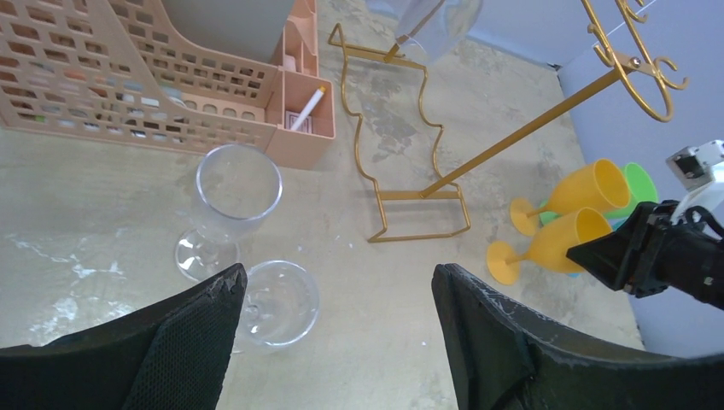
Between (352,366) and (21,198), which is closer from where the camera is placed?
(21,198)

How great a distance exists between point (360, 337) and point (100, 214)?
1.047ft

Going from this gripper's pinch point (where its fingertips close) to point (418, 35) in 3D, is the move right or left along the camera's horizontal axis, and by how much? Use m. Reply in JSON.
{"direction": "right", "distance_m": 0.066}

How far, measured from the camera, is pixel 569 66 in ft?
3.152

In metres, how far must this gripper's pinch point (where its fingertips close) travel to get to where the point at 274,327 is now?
0.129

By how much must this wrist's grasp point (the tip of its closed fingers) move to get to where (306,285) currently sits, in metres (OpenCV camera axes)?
(-0.037, 0.031, 0.118)

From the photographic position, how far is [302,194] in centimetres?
48.6

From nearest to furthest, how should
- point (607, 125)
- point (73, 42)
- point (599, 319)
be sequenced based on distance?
point (73, 42)
point (599, 319)
point (607, 125)

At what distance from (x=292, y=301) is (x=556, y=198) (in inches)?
19.69

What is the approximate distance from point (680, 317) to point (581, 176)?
433mm

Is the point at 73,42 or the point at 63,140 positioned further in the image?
the point at 63,140

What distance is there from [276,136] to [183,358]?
34.5cm

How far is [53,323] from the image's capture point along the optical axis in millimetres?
329

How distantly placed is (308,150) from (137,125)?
0.599ft

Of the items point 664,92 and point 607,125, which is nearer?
point 664,92

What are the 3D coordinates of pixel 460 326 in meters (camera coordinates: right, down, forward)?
(0.032, 0.041, 0.126)

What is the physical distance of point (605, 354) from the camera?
0.062 m

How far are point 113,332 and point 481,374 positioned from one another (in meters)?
0.094

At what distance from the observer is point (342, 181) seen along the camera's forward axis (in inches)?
20.55

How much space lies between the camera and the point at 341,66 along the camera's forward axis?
0.594 m

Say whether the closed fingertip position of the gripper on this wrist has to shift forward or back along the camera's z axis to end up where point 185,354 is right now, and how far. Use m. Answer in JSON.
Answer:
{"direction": "back", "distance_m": 0.051}

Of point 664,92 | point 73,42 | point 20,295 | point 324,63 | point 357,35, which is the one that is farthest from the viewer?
point 357,35

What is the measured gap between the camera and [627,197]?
55.2 centimetres

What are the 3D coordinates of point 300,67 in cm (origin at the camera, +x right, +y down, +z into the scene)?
(-8.7, -18.5, 48.1)

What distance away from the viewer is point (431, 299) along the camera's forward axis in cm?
52.6

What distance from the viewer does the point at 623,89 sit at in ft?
2.753

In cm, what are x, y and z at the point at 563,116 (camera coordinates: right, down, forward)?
(46.8, -22.0, 87.2)
